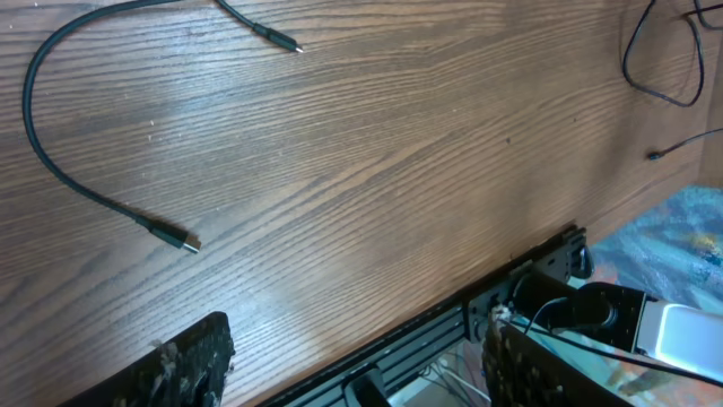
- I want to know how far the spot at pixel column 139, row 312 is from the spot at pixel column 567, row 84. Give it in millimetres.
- 539 millimetres
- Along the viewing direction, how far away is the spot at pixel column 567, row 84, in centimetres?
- 47.4 centimetres
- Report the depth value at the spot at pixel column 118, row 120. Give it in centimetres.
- 25.3 centimetres
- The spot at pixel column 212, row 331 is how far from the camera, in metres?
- 0.086 metres
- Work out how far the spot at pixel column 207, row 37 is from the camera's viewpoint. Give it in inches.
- 10.5 inches
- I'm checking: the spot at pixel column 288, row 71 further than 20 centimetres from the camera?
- yes
